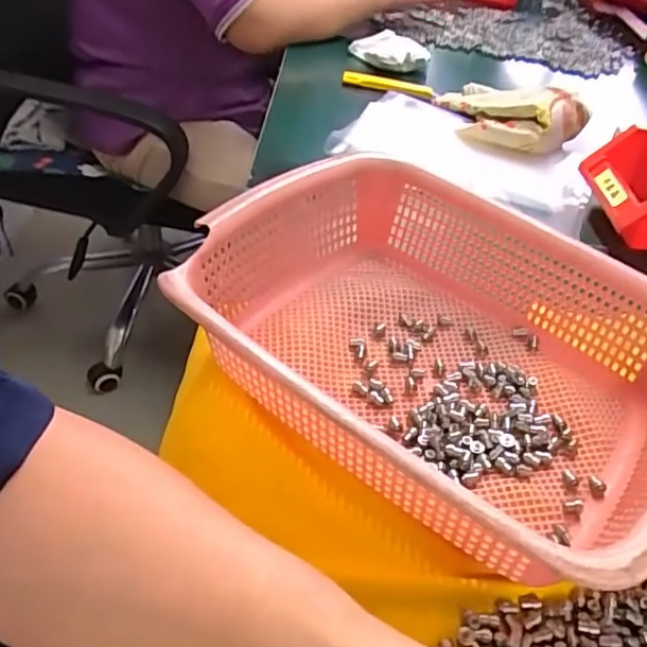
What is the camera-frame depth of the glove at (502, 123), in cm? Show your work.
Edges: (435, 104), (590, 110)
Physical size parallel to the image plane ≈ 17.5 cm
Size in the image = √((590 - 435)² + (110 - 104)²) = 155 px
Focal length ≈ 610 px
Depth = focal length × physical size / size in the image = 610 × 17.5 / 155 = 68.9 cm
